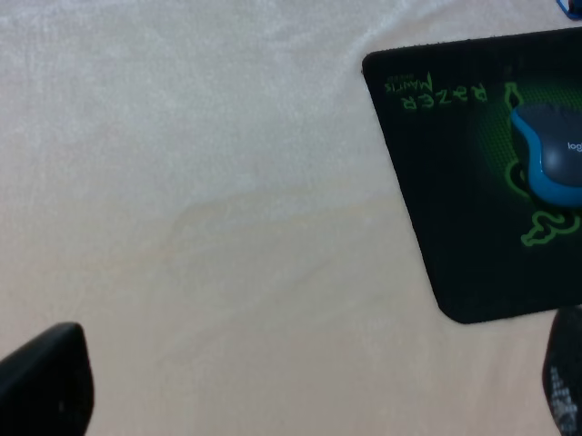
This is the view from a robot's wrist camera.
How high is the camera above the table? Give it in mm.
roughly 342 mm
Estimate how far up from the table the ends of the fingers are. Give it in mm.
roughly 219 mm
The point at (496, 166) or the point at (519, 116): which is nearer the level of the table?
the point at (496, 166)
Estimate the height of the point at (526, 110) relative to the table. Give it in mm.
roughly 24 mm
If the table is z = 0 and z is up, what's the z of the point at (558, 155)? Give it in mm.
roughly 36 mm
